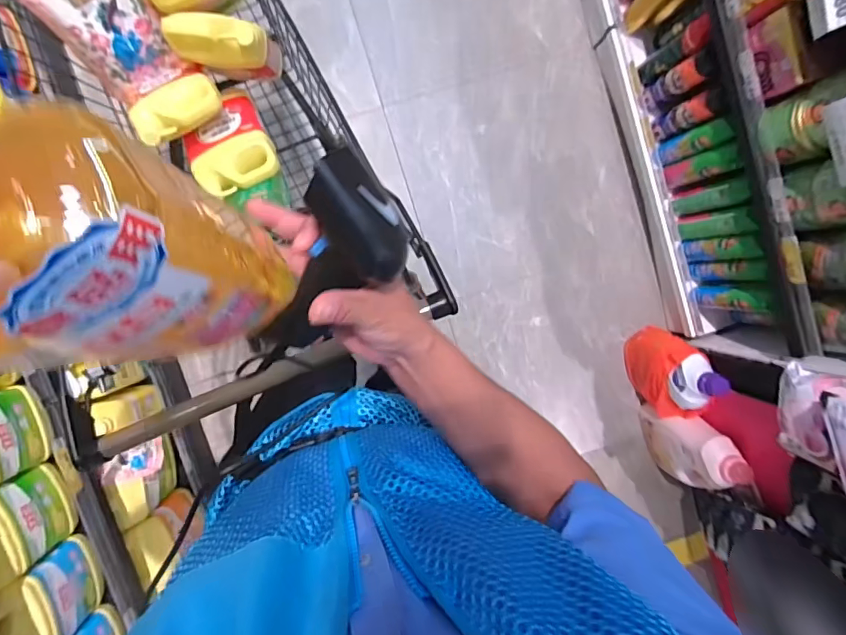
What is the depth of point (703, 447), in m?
1.294
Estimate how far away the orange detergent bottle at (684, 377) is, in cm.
134.3
